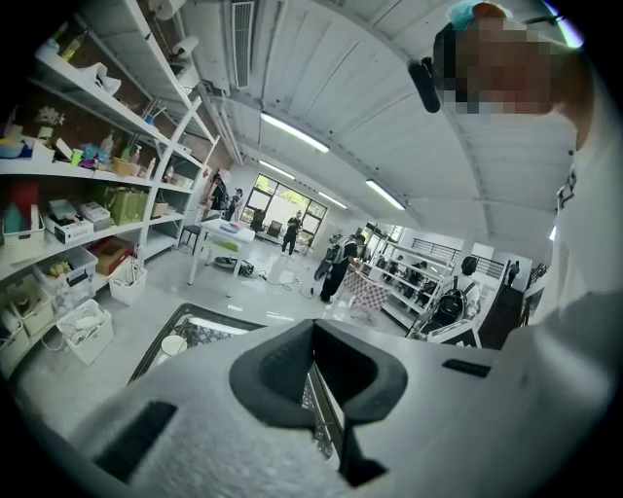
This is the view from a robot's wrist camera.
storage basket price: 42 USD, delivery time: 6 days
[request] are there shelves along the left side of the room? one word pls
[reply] Yes
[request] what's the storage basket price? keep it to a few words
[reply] 42 USD
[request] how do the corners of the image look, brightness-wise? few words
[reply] Black, from fisheye vignetting
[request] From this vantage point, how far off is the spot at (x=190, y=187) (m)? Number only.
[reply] 1.76
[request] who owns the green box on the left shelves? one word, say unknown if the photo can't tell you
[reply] Unknown
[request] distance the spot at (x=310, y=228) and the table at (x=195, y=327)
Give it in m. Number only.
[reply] 4.53
